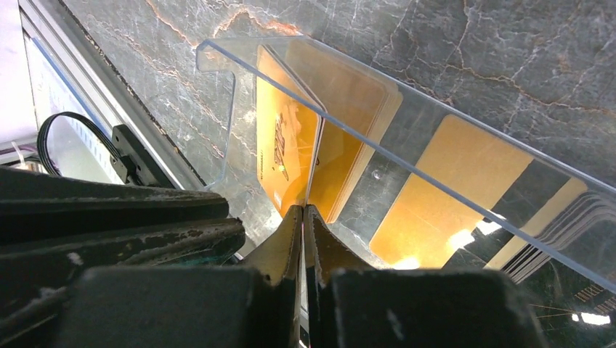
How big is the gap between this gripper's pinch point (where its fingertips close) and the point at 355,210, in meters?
0.043

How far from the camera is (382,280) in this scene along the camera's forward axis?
0.107 feet

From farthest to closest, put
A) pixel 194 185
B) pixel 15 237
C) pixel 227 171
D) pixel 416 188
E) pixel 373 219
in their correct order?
pixel 194 185, pixel 227 171, pixel 373 219, pixel 416 188, pixel 15 237

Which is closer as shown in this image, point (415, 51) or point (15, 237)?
point (15, 237)

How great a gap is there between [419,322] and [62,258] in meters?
0.060

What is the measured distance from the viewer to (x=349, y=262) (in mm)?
81

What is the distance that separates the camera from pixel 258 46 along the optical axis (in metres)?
0.176

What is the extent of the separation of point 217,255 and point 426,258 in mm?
113

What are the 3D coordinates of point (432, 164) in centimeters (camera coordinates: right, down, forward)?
(5.7, -0.5, 14.2)

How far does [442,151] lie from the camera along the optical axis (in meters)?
0.138

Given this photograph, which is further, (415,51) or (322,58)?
(322,58)

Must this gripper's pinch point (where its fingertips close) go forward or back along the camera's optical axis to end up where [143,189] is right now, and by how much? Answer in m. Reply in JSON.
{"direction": "back", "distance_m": 0.068}

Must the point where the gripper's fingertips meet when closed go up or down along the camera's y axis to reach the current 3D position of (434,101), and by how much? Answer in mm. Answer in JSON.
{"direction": "up", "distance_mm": 48}

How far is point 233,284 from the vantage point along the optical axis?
0.107 ft

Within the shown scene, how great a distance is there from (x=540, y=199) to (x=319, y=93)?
0.349 ft

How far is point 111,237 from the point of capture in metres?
0.065

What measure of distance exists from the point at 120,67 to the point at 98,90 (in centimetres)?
6.6

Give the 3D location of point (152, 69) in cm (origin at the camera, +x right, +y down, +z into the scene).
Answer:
(-12.5, -8.6, 25.3)

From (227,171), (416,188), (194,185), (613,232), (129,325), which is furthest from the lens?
(194,185)

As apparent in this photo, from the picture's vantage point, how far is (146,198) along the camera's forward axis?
0.260 ft

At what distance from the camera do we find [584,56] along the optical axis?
0.101 meters

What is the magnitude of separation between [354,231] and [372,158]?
0.165 feet

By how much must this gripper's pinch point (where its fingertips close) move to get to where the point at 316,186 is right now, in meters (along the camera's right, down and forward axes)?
(0.006, -0.012, 0.003)

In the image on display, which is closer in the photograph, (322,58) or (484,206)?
(484,206)

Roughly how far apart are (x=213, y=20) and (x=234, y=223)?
0.492ft

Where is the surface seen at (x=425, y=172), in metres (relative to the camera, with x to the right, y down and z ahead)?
(0.055, -0.001, 0.146)

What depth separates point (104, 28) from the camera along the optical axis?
274 millimetres
